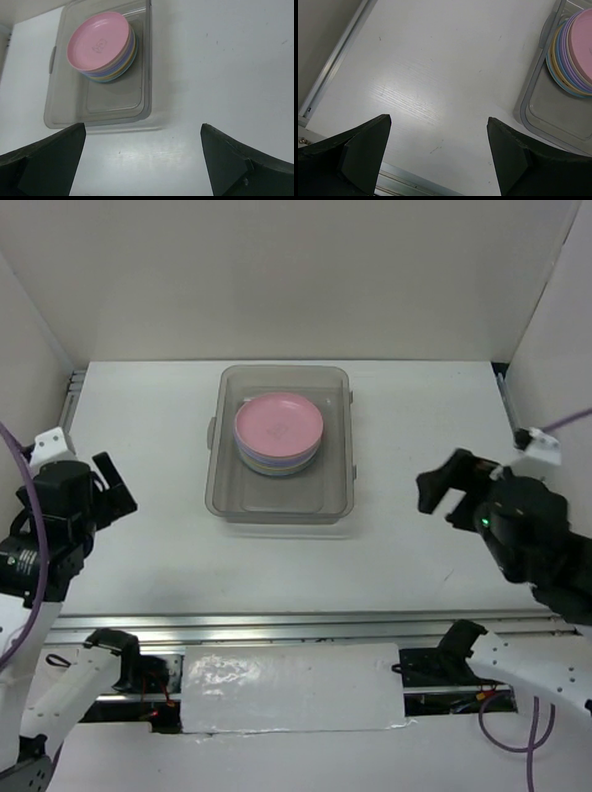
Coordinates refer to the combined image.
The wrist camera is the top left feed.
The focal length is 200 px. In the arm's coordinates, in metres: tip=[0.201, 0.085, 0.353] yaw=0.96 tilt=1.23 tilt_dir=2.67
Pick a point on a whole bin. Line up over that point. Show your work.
Whole bin: pixel (114, 101)
Spot straight below the gripper: (207, 158)
Error right in the image ≈ -0.244 m
Error up in the image ≈ 0.161 m
Image right, in the arm's axes = (cos(yaw), sin(yaw)) = (cos(0.96), sin(0.96)) = (0.574, 0.819)
Image up, in the arm's axes = (-sin(yaw), cos(yaw)) = (-0.819, 0.574)
Move = error right · image right + error up · image up = -0.244 · (0.574, 0.819) + 0.161 · (-0.819, 0.574) = (-0.272, -0.107) m
New position = tip + move = (0.201, 0.085) + (-0.272, -0.107) = (-0.071, -0.022) m
Length of the move = √((-0.272)² + (-0.107)²) = 0.292 m
Lined up already (within 0.02 m)? 0.292 ≥ 0.02, so no
